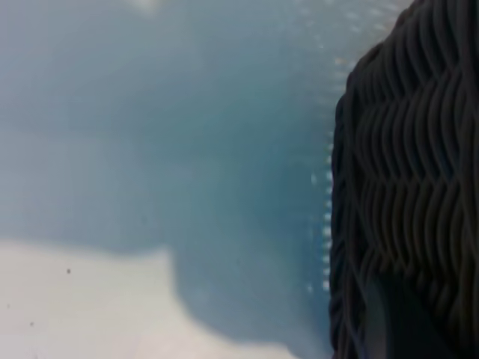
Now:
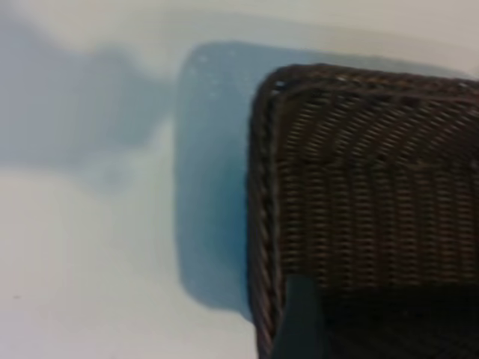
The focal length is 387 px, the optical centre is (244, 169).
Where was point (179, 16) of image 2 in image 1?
out of view
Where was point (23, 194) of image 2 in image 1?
out of view
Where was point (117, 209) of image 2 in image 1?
[71, 193]
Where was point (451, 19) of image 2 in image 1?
out of view
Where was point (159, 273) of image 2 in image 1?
[161, 310]
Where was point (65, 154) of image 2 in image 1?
out of view
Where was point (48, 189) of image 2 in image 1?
out of view
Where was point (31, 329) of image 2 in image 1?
out of view
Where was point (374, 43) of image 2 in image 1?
out of view
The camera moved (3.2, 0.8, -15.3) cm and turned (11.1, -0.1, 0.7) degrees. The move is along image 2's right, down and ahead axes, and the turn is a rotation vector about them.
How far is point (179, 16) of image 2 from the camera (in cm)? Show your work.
Same point in image 1: out of view, so can't triangulate
Depth by eye ≈ 34.4 cm
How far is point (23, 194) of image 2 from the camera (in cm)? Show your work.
Same point in image 1: out of view, so can't triangulate
Depth by eye ≈ 27.5 cm
